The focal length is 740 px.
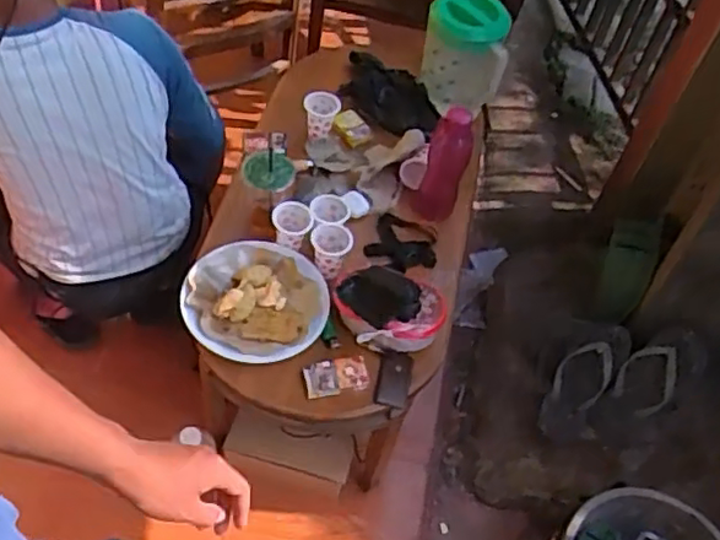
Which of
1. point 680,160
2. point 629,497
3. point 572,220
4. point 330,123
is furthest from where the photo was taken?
point 572,220

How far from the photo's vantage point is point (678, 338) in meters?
1.480

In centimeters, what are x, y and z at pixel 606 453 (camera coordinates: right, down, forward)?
(52.5, 39.1, 157.7)

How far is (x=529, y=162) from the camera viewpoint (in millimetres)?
2191

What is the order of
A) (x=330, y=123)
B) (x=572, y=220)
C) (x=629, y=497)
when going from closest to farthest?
(x=629, y=497) < (x=330, y=123) < (x=572, y=220)

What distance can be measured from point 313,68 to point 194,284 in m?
0.758

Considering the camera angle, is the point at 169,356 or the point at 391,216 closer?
the point at 391,216

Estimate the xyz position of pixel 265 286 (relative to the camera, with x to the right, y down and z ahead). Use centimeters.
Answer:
(-16.5, 2.9, 128.1)

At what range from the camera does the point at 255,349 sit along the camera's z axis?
3.918 feet

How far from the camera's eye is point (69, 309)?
156.3 centimetres

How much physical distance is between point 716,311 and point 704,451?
317 mm

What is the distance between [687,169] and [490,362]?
0.609m

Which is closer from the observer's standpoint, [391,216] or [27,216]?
[27,216]

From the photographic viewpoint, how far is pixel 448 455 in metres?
1.659

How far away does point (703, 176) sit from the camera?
61.04 inches

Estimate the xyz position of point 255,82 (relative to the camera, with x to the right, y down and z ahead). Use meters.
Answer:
(-0.295, -0.527, 2.088)

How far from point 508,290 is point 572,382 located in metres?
0.358

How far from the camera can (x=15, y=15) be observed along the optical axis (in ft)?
4.013

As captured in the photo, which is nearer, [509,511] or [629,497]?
[629,497]

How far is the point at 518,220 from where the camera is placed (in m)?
2.117

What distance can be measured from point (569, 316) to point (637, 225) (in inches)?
9.85

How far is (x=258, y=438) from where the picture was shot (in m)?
1.532

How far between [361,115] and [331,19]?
92.1 centimetres
